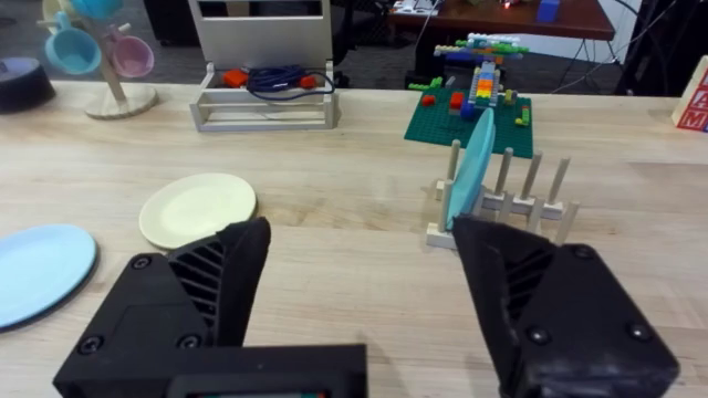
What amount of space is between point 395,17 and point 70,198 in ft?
3.649

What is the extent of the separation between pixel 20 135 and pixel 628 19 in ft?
9.323

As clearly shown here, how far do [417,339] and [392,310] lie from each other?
1.26 inches

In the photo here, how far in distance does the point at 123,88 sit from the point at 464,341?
0.584 metres

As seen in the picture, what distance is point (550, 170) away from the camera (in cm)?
47.5

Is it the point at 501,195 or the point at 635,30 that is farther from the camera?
the point at 635,30

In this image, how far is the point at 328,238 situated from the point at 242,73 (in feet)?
1.060

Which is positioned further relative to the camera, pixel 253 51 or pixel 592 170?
pixel 253 51

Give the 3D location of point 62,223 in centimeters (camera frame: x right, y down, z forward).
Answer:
(-30.2, 3.1, 41.2)

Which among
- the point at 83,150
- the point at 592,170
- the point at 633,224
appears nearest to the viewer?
the point at 633,224

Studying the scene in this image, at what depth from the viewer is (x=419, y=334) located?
31.4 cm

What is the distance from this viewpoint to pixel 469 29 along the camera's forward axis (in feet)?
4.125

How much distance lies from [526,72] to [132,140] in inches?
95.33

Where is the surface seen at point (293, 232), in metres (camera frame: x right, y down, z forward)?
(-0.064, 0.039, 0.399)

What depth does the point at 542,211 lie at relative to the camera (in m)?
0.409

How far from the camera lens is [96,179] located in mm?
466

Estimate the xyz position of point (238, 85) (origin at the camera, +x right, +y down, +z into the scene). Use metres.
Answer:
(-0.170, -0.152, 0.570)

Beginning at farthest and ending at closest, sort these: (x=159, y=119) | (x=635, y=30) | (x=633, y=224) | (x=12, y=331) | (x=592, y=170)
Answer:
(x=635, y=30) > (x=159, y=119) > (x=592, y=170) > (x=633, y=224) > (x=12, y=331)

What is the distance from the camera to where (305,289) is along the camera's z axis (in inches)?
13.68

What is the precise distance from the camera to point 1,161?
0.495 meters

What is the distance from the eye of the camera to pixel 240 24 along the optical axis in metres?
0.552

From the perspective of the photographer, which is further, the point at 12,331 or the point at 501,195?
the point at 501,195

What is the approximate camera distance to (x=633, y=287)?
0.346 metres
